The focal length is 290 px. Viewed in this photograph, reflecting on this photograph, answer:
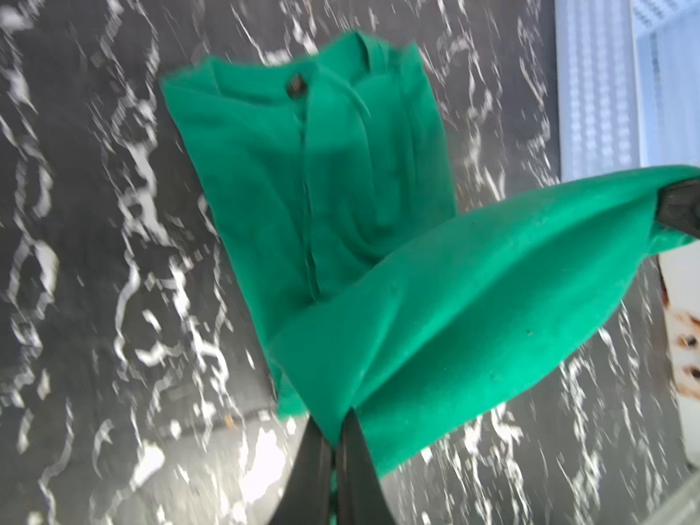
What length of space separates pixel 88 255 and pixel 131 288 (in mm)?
30

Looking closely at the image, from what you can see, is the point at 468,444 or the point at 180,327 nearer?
the point at 180,327

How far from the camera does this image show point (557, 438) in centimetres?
34.7

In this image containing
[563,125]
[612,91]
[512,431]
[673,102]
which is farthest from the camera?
[673,102]

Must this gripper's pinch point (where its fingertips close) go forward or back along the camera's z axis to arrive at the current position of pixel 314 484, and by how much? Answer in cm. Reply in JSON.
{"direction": "back", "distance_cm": 3.2}

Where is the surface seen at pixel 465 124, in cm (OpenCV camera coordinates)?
(12.1, -13.7, 31.2)

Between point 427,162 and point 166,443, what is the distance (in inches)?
11.34

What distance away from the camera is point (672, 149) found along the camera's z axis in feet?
1.56

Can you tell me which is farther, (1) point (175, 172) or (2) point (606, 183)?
(1) point (175, 172)

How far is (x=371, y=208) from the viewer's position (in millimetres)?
245

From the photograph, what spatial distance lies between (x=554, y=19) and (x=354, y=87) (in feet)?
1.17

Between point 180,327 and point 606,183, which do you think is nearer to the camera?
point 606,183

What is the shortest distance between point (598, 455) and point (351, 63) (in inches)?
19.85

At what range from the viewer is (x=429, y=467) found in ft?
0.87

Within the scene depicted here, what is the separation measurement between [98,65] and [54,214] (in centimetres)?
9.2

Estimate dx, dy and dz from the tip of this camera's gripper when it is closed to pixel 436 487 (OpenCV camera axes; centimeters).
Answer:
(8.1, 13.8, 17.2)

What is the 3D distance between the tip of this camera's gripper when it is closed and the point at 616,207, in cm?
14.0

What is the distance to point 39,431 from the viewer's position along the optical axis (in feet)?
0.51

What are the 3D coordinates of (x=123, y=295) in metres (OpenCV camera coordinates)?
(-0.140, 0.019, 0.175)

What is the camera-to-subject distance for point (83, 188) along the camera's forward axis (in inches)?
6.67

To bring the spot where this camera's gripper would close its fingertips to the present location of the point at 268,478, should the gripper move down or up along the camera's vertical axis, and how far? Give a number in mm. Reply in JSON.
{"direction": "down", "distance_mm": 94}

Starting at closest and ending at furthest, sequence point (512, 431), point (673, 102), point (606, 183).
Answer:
point (606, 183) → point (512, 431) → point (673, 102)

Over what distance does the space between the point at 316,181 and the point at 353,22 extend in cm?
14.8

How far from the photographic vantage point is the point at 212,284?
0.649 ft

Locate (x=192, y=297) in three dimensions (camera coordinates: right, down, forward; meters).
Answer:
(-0.105, 0.022, 0.192)

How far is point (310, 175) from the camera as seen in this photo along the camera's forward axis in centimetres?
22.7

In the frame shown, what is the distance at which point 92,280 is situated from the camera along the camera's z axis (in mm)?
169
